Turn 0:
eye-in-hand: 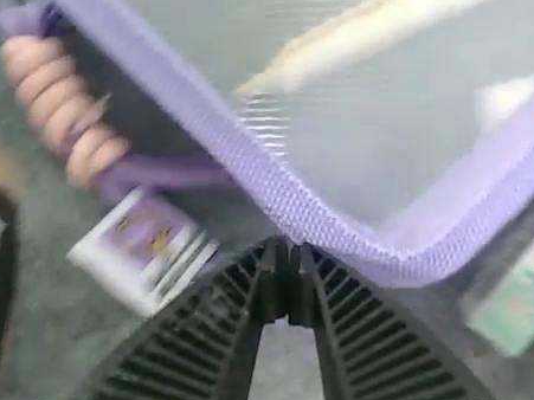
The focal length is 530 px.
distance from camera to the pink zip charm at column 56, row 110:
15.7 centimetres.
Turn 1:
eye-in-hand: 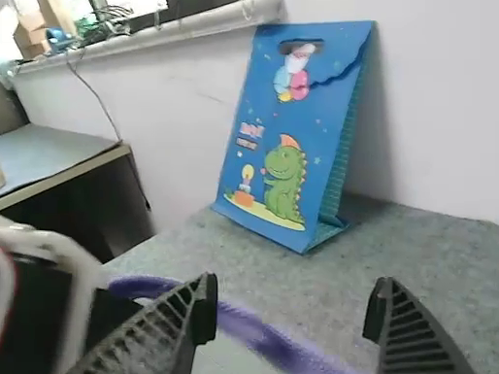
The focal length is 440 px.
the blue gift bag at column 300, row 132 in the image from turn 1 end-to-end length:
26.7 centimetres.
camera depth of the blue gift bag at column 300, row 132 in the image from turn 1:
52.0 centimetres.
